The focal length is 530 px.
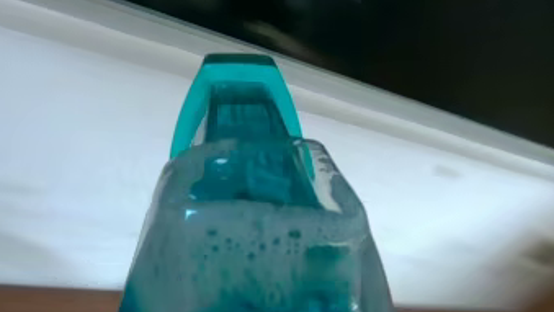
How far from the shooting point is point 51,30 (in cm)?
43.4

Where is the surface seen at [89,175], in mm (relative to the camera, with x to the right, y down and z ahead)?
(-202, 21, 563)

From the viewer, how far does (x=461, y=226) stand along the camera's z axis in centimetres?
88.9

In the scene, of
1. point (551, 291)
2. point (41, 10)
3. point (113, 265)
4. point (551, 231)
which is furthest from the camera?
point (551, 291)

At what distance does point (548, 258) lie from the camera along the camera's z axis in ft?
3.585

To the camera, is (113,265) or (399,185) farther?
(399,185)

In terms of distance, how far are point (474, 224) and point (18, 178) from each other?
27.74 inches

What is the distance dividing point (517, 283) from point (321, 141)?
74.4 cm

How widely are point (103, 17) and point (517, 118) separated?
57.2 centimetres

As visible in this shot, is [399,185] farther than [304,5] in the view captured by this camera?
Yes

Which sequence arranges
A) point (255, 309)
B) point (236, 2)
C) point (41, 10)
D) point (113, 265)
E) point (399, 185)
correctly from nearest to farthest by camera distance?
point (255, 309) → point (41, 10) → point (236, 2) → point (113, 265) → point (399, 185)

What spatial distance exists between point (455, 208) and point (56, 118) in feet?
1.987

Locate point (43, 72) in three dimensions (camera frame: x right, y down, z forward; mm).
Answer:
(-204, -73, 459)

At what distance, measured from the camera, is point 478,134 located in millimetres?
735

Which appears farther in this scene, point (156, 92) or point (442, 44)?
point (442, 44)

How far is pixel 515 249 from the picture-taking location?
1.013 metres

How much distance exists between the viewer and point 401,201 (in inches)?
30.74

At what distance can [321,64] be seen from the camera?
0.579 m

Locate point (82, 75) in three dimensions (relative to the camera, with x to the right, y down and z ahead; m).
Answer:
(-0.175, -0.072, 0.474)

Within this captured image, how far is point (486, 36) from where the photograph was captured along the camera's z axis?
62.7cm

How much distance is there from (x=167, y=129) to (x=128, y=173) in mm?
74

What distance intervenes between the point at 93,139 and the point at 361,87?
297 millimetres

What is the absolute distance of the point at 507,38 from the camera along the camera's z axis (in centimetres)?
64.0
